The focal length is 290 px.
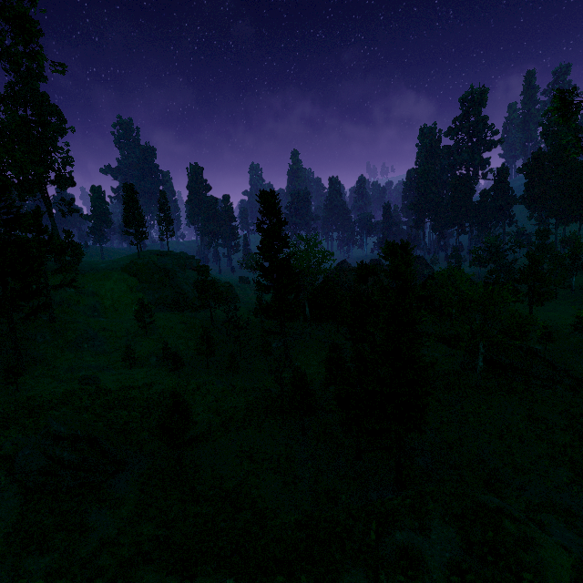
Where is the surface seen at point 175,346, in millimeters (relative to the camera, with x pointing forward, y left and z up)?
(46344, 18465, -8762)

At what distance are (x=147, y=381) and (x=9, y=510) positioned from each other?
1999 cm

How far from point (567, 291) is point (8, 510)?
91.5 metres

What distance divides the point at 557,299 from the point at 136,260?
87.1 m

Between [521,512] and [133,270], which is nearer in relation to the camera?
[521,512]

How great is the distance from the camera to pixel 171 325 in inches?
2023

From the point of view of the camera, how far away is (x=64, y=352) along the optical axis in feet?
126

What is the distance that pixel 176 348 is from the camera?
45938 millimetres

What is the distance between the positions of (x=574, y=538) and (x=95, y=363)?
151 feet

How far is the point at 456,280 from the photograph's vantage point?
4916 centimetres

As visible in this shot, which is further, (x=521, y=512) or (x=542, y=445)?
(x=542, y=445)

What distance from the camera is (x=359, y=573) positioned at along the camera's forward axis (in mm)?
9680

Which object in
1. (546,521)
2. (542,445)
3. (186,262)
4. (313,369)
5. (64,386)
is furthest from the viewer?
(186,262)

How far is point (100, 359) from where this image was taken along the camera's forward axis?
131 ft

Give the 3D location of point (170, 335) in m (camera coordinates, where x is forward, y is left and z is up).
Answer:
(48.59, 20.12, -7.36)

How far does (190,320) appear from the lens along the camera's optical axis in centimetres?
5519

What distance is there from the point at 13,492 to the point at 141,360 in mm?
26091

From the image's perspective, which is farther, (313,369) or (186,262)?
(186,262)

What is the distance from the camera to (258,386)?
123 feet

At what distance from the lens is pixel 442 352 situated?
40906 mm

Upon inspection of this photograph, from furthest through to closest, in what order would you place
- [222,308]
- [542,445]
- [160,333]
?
[222,308] > [160,333] > [542,445]

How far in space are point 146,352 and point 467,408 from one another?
41.2m

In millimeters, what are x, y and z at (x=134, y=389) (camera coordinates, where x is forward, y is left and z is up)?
(32812, 17688, -11023)
